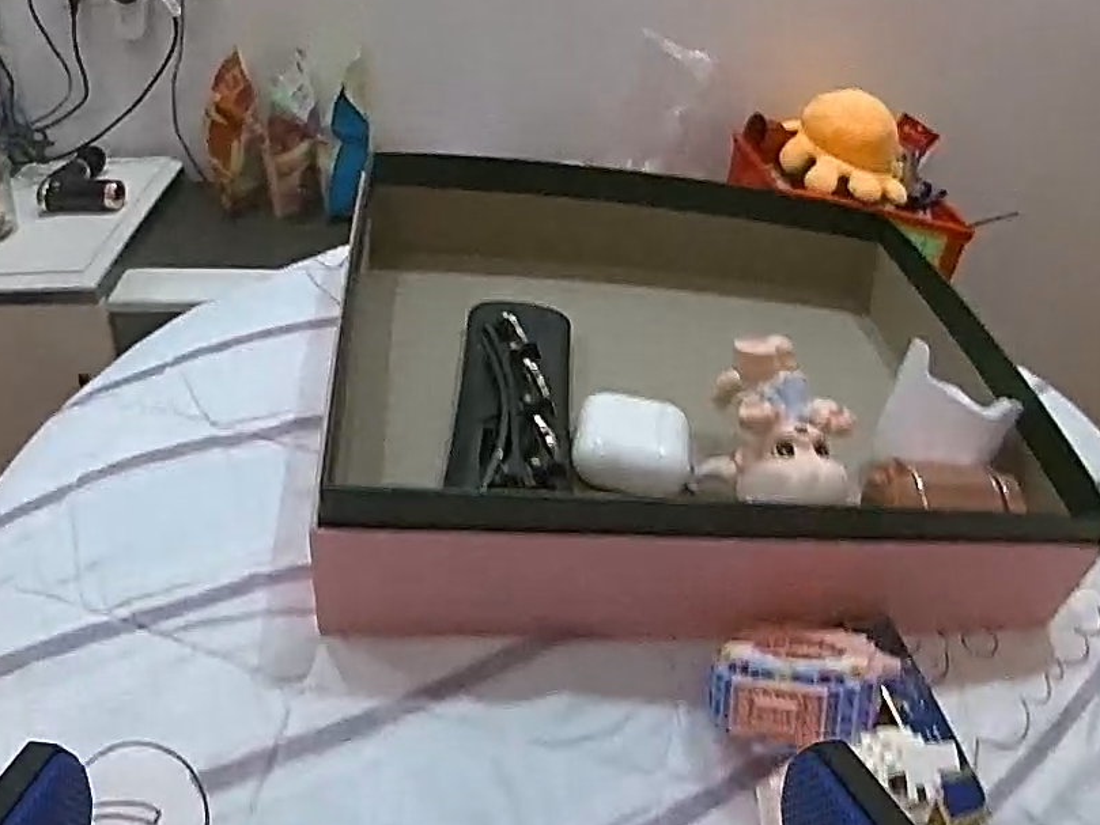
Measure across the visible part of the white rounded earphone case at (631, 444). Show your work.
Real span ≈ 4.3 cm
Edge pixels: (574, 435), (692, 455)
Span in pixels = √((692 - 574)² + (455 - 435)²) = 120 px
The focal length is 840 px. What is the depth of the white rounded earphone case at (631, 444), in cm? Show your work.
Depth = focal length × real span / span in pixels = 840 × 4.3 / 120 = 30.1 cm
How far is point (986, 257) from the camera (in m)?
1.211
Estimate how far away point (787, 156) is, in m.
1.004
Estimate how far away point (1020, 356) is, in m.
1.351
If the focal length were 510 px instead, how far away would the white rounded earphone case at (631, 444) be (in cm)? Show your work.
Depth = focal length × real span / span in pixels = 510 × 4.3 / 120 = 18.3 cm
